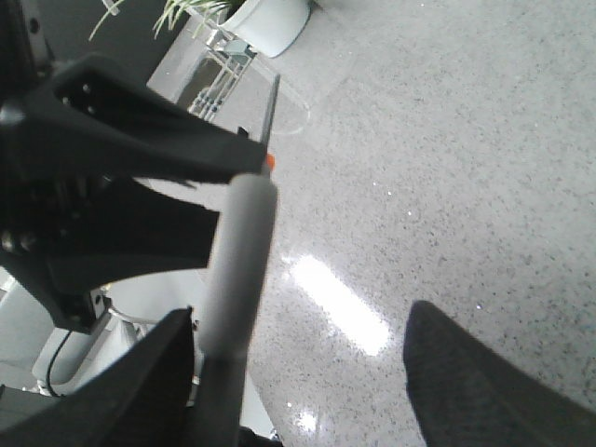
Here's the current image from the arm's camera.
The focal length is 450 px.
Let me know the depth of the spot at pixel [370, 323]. About 43.3 cm
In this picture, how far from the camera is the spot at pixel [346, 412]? About 40.3 cm
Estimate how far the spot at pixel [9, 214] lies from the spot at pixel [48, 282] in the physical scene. About 3.3 cm
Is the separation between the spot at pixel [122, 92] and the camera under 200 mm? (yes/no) Yes
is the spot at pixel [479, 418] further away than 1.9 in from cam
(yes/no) Yes
